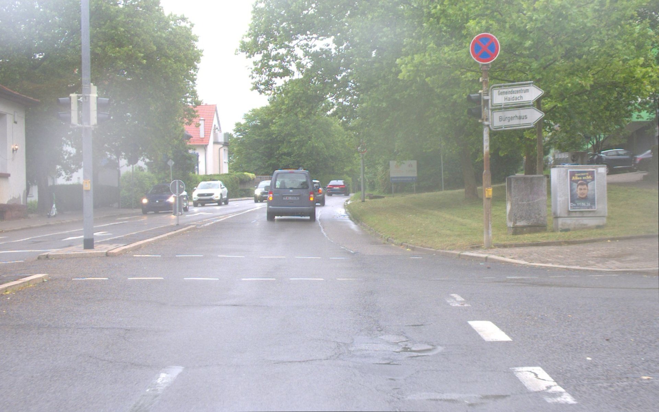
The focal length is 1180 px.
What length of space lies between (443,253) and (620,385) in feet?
48.5

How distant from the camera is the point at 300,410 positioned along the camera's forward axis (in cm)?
783

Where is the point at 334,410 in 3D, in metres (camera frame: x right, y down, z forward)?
(0.05, 1.40, 7.95)

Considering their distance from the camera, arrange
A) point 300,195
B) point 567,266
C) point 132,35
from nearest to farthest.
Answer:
point 567,266, point 300,195, point 132,35

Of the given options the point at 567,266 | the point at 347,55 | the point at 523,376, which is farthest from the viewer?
the point at 347,55

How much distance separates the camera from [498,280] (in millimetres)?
17543

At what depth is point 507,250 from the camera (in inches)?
900

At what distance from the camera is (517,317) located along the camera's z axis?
42.1 feet

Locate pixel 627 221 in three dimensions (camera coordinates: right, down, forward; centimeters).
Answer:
(685, 44, 2687)

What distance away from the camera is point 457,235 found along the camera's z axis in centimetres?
2673

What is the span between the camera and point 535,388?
8678 mm

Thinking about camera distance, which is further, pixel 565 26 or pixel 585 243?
pixel 565 26

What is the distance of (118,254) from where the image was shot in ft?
70.9

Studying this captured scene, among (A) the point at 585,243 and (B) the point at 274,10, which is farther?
(B) the point at 274,10

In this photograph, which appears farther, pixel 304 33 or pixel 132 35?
pixel 132 35

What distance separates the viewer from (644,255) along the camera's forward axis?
68.2 feet

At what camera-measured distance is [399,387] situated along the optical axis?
884cm

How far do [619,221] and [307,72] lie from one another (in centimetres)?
2294

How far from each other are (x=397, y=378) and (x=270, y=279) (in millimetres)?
7981

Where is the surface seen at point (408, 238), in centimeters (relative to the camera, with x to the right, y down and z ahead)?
(190, 85, 2767)

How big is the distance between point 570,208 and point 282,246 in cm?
628

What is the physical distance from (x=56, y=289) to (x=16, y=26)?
3661 centimetres

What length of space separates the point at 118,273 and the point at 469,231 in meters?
12.6
